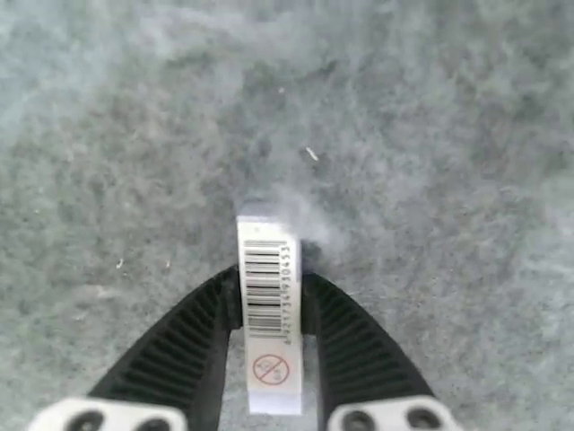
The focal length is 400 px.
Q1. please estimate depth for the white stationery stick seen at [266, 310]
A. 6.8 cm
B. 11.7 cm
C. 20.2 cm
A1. B

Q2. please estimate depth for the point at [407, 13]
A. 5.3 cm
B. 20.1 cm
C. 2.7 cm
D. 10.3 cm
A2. D

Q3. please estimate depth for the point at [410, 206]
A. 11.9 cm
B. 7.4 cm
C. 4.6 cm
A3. A

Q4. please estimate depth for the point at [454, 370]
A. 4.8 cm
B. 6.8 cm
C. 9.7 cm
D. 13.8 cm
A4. D

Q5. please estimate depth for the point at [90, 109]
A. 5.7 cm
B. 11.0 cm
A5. B

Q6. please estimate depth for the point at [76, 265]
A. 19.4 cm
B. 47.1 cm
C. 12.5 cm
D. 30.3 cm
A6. C

